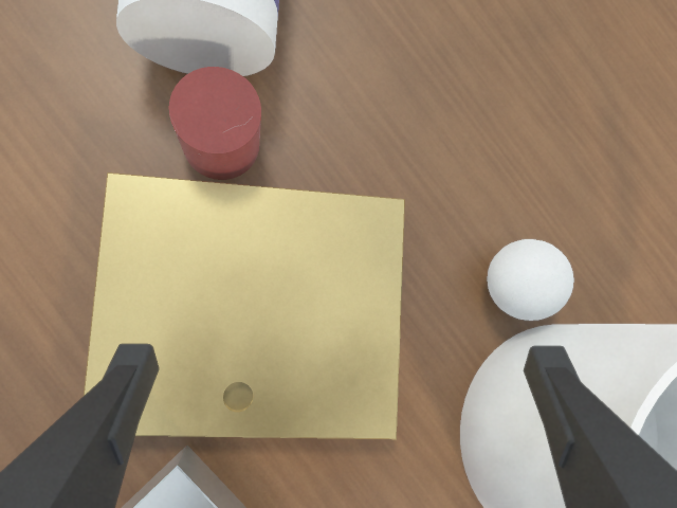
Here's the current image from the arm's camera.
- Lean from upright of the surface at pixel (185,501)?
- 90°.
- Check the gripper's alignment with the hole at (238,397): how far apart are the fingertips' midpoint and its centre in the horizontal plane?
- 3.3 centimeters.
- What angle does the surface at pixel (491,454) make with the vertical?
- 1°.
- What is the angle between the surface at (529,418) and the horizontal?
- 89°.
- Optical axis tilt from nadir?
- 12°.
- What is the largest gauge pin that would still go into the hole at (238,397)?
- 1.1 centimeters.
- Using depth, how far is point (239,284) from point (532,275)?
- 11.3 centimeters.
